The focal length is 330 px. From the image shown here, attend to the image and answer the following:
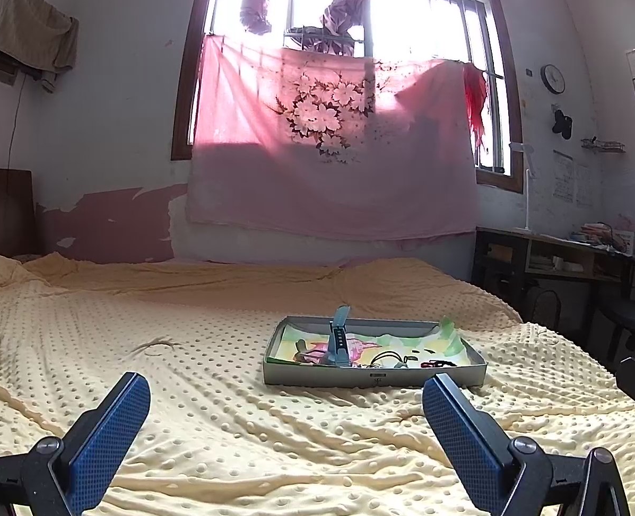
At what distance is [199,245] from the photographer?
4.650 ft

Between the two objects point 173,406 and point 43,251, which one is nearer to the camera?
point 173,406

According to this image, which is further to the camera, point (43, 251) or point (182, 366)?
point (43, 251)

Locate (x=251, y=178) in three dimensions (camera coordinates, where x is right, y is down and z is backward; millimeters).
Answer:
(-285, -349, -1384)

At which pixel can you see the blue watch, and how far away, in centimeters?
[338, 341], 50.5 centimeters

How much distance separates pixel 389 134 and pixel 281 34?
29.41 inches

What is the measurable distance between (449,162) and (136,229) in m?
1.52

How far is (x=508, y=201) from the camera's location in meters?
1.50

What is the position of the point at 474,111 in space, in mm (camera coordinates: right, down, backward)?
(847, -787, -1475)

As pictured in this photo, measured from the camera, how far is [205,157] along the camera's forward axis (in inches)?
53.40

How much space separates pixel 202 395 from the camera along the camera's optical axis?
0.39 metres

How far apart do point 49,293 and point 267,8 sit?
1589mm

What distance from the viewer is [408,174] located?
1422mm

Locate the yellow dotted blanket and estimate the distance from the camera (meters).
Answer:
(197,444), 0.265 meters

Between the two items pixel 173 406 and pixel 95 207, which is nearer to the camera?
pixel 173 406

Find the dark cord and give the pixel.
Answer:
(390, 357)

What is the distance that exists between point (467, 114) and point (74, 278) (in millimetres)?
1975

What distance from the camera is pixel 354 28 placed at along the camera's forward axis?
1.37 meters

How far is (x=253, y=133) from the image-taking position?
54.09 inches

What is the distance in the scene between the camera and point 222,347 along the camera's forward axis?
1.779ft
